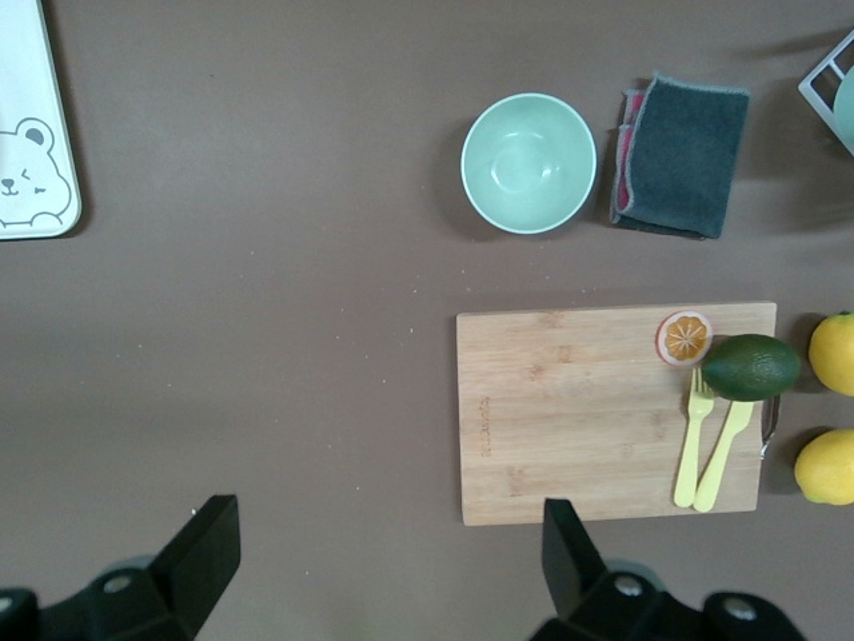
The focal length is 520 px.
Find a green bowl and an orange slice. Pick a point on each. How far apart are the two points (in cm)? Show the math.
Green bowl: pixel (529, 150), depth ≈ 48.9 cm
Orange slice: pixel (683, 339), depth ≈ 52.6 cm
Difference in the image plane ≈ 24.6 cm
Depth difference = 52.6 - 48.9 = 3.7 cm
Straight-line distance = √(difference in the image plane² + depth difference²) = √(24.6² + 3.7²) = 24.9 cm
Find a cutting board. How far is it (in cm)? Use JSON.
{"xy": [574, 403], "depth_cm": 54.3}
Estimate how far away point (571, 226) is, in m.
0.520
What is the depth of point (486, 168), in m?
0.489
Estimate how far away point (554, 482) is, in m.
0.563
